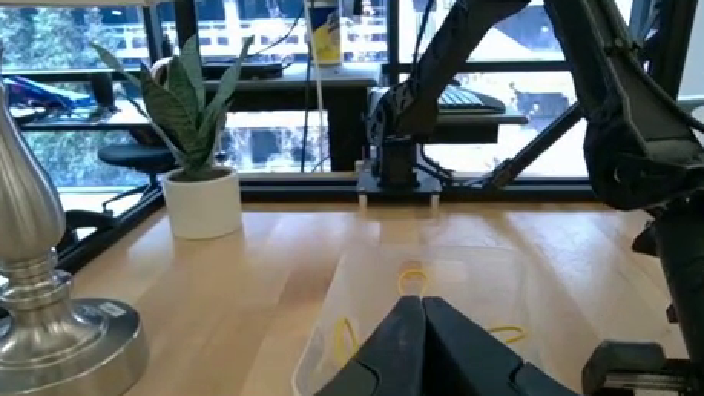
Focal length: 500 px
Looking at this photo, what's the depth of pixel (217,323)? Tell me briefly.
The depth is 446 millimeters.
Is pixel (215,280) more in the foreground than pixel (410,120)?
yes
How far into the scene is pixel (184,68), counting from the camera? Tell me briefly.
Pixel (184,68) sits about 630 millimeters away.
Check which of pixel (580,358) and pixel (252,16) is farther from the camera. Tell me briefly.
Pixel (252,16) is the more distant one.
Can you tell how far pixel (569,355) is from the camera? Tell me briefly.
About 382 millimeters.
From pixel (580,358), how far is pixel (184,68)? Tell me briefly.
My estimate is 543 millimeters.
